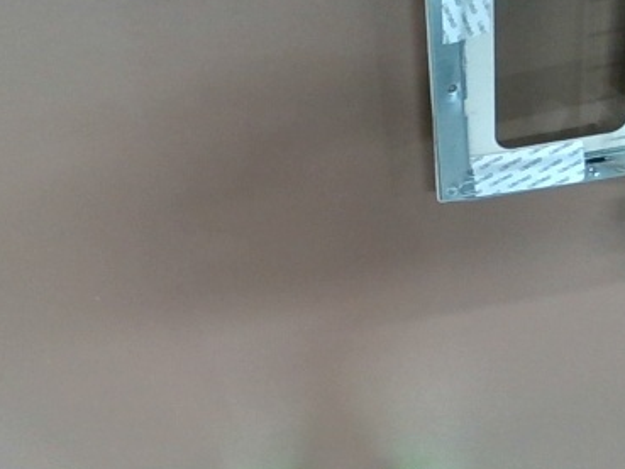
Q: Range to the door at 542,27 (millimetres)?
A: approximately 463 millimetres
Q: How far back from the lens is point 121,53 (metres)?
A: approximately 0.443 metres
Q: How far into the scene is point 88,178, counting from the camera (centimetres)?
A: approximately 48.6 centimetres
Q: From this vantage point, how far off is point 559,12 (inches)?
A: approximately 18.1 inches
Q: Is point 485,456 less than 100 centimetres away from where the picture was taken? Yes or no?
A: yes
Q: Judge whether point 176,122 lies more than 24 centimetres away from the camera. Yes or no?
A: yes
